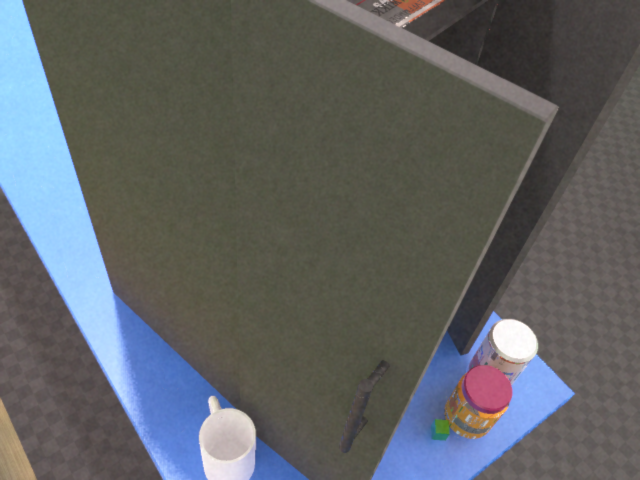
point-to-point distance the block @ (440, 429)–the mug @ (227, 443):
28.8 centimeters
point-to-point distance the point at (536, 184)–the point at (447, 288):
34.2 centimeters
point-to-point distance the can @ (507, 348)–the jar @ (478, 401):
8.2 centimeters
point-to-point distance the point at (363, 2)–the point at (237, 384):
48.0 centimeters
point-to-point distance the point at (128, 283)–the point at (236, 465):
30.1 centimeters
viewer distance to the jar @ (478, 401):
79.4 centimeters
